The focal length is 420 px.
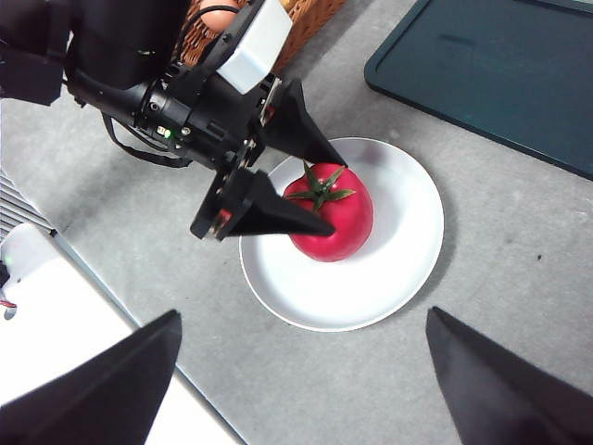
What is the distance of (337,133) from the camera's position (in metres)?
0.434

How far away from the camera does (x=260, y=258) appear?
397mm

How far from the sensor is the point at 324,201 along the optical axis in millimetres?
335

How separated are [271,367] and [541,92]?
338 millimetres

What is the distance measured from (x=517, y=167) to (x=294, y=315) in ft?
0.747

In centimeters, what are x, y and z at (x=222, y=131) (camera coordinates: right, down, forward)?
(-5.0, -5.6, 25.9)

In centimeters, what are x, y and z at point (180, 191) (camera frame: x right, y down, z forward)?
(-14.1, -3.4, 47.6)

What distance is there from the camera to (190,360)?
386 mm

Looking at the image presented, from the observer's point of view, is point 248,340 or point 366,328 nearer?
point 366,328

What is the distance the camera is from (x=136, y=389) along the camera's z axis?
9.6 cm

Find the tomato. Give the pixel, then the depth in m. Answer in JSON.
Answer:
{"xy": [343, 218], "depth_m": 0.328}

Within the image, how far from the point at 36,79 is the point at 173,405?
0.923ft

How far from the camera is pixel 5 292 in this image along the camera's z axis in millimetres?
495

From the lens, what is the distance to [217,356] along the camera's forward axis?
0.379m

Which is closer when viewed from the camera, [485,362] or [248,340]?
[485,362]

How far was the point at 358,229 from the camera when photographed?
336 mm

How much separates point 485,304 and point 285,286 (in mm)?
166
